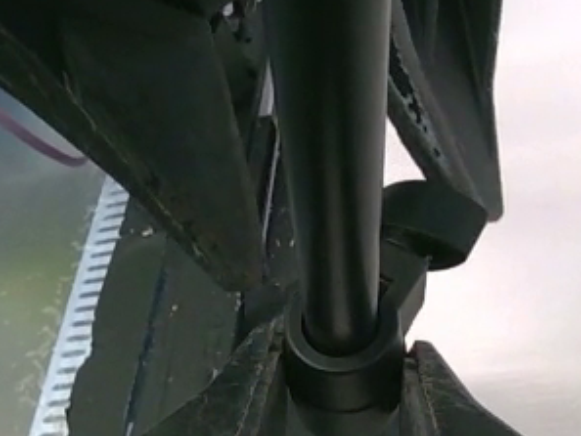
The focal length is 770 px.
- real distance the spot at x=261, y=407 to the spot at x=556, y=266: 33.9 centimetres
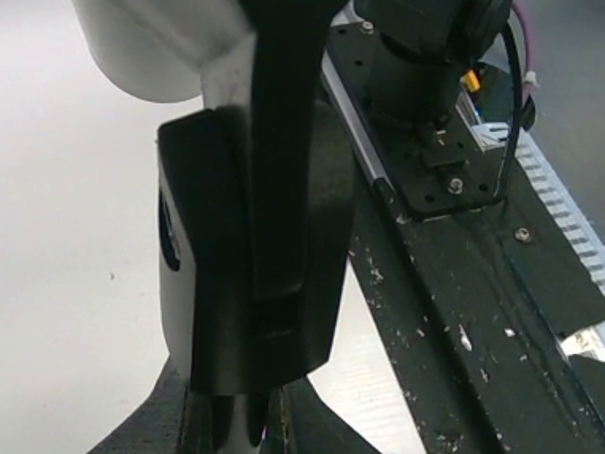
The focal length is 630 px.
- real distance the spot at x=453, y=42 to the spot at x=251, y=211: 34.1 centimetres
